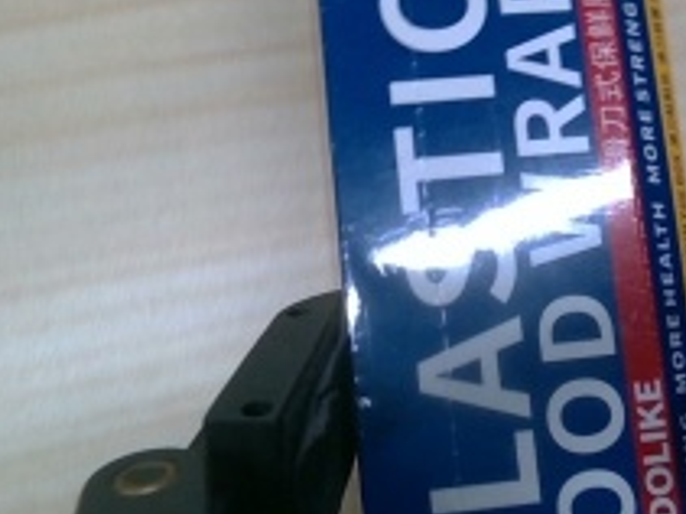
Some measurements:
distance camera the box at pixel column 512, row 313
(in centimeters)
~8.7 centimeters
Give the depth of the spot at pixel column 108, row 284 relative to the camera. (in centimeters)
~14.2 centimeters
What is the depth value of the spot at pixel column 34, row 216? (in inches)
~5.6 inches
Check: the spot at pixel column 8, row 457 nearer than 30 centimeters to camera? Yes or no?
yes
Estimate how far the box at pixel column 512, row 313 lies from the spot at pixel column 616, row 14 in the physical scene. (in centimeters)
~4.4 centimeters
